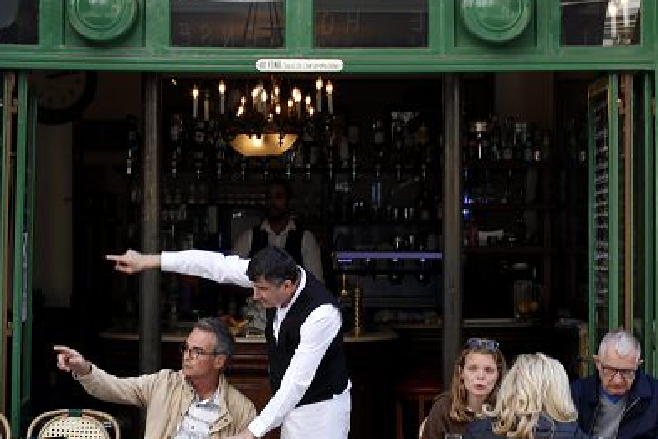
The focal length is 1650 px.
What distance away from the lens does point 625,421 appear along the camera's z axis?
8178mm

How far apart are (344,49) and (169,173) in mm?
5806

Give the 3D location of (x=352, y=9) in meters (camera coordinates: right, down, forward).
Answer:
(0.12, -1.13, 8.96)

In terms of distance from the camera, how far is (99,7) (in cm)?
878

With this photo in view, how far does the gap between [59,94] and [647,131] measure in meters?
7.47

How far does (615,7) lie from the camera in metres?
9.01

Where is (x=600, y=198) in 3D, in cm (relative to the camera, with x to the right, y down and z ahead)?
(157, -12, 974)

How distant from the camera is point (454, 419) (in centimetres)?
815

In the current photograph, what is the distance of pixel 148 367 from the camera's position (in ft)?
31.7

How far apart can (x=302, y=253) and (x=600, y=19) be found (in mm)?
4698

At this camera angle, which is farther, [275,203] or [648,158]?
[275,203]

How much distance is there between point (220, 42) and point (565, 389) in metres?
2.78

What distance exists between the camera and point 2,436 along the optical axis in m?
8.47

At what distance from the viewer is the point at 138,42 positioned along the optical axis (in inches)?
349

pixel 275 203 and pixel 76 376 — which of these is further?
pixel 275 203

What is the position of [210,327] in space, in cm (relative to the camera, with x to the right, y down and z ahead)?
(-60, 55, 832)

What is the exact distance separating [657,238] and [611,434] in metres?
1.27

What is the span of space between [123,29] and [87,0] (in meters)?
0.24

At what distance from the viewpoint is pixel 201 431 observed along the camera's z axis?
8.32 meters

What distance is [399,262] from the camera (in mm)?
14594
